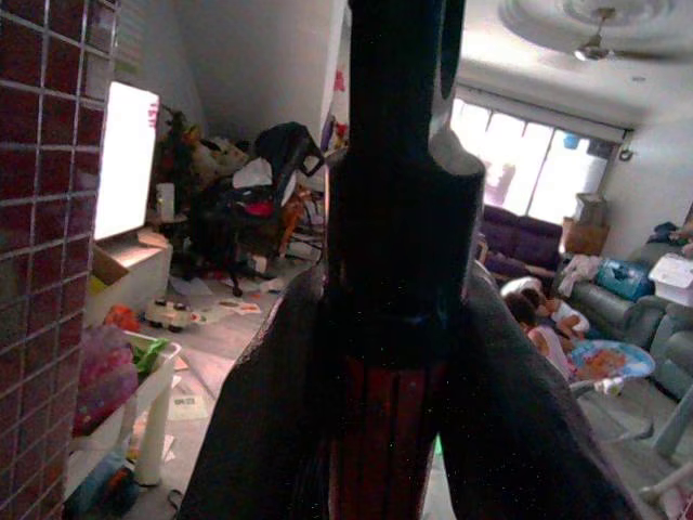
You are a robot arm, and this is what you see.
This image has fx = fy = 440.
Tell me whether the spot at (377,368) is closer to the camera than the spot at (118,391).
Yes.
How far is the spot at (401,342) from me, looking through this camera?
6.6 cm.
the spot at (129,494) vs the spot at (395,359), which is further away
The spot at (129,494).
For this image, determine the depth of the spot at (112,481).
103.3 cm.
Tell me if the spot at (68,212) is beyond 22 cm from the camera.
Yes.
